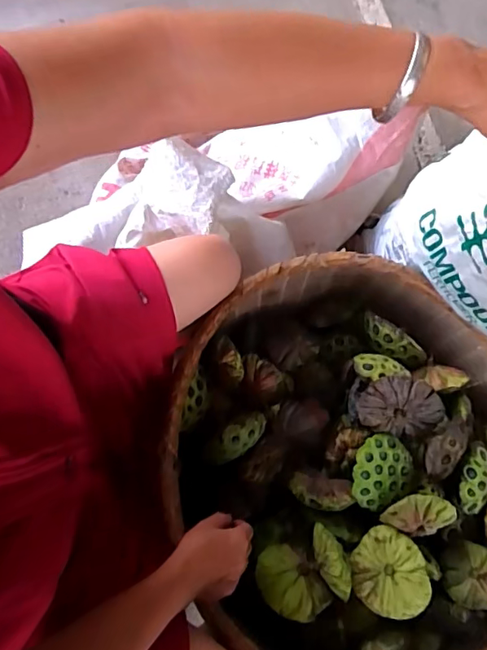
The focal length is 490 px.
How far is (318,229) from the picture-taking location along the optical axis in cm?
111.6

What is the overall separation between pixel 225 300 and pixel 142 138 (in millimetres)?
377

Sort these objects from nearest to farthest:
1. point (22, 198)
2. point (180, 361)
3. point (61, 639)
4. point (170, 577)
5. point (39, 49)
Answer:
point (39, 49), point (61, 639), point (170, 577), point (180, 361), point (22, 198)

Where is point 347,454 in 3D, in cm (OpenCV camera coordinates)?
(15.4, 19.3, 73.2)

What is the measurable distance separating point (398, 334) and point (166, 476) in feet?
1.360

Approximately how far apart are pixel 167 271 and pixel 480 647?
0.656m

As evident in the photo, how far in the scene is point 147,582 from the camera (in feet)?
1.684

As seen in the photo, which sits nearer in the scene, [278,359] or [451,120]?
[278,359]

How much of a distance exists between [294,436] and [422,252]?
0.332 m

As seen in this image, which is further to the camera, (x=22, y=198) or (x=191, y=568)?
(x=22, y=198)

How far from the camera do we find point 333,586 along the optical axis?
67.2 centimetres

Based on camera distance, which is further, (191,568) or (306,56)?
(191,568)

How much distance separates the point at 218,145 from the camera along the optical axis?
1.058 metres

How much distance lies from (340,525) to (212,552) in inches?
9.34

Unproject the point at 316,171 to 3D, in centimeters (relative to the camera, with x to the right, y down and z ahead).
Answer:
(14.0, -29.5, 94.9)

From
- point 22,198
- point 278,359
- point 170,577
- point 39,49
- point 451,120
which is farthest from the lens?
point 451,120

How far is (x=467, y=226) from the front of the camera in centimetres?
56.2

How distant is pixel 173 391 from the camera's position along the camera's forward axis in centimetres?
65.2

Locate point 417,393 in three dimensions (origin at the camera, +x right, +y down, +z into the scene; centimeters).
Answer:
(24.1, 9.4, 68.3)

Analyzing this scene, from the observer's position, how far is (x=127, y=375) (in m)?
0.637

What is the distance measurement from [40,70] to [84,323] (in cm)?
34.9

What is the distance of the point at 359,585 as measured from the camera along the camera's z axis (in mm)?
667

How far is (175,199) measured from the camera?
2.346 ft
